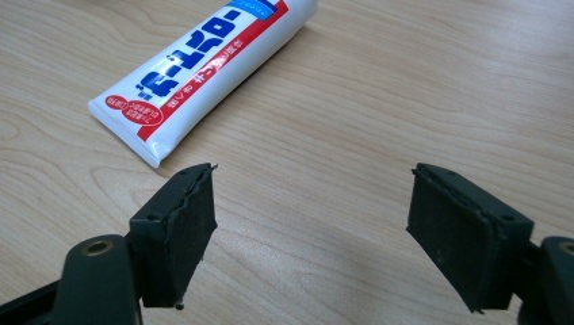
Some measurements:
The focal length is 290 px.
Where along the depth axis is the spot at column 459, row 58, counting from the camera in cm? approx. 20.6 cm
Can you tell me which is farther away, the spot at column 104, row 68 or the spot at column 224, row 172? the spot at column 104, row 68
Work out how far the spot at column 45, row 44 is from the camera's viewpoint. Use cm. approx. 20.5 cm
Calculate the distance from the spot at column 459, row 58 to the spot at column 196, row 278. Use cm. approx. 21.8 cm
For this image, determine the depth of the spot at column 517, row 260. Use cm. approx. 6.5 cm
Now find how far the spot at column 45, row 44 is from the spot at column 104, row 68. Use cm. approx. 5.5 cm
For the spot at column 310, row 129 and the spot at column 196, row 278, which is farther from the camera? the spot at column 310, row 129
